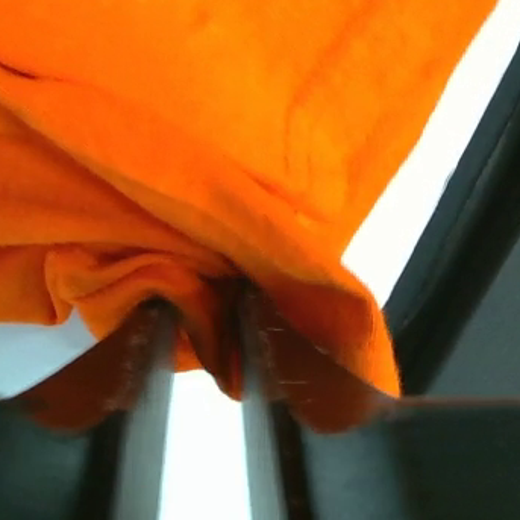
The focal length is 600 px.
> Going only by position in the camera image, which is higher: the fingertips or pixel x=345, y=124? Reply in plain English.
In the camera image, pixel x=345, y=124 appears higher than the fingertips.
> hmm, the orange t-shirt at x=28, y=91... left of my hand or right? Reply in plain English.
The orange t-shirt at x=28, y=91 is positioned to the gripper's left.
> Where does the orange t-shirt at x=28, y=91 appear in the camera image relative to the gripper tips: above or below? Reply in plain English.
The orange t-shirt at x=28, y=91 appears above the gripper tips in the camera image.
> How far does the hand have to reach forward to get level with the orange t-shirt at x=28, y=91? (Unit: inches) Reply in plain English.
Depth-wise, along the approach, the orange t-shirt at x=28, y=91 lies in front of the fingers by 0.4in.
